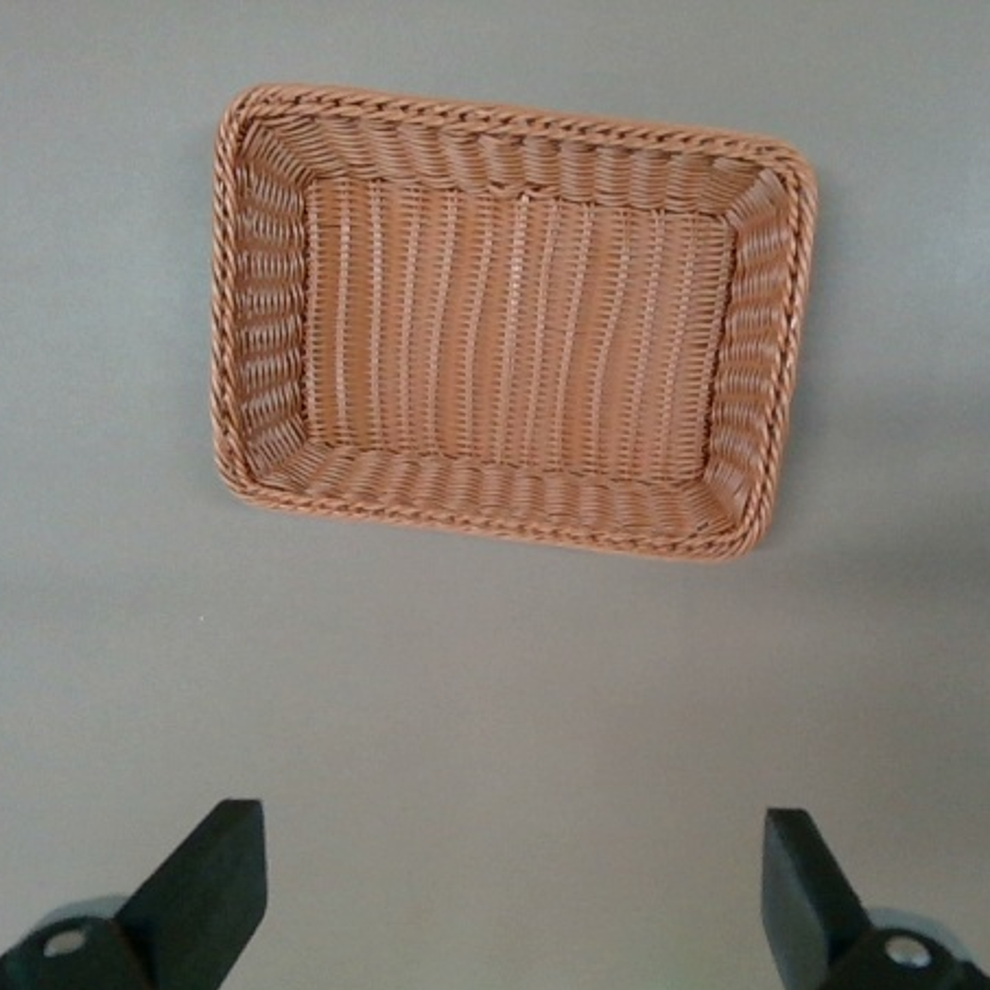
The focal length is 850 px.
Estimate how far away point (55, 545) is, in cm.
60.2
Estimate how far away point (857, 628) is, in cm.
58.9
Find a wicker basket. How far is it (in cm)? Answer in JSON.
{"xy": [514, 134], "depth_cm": 47.6}
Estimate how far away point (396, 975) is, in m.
0.67
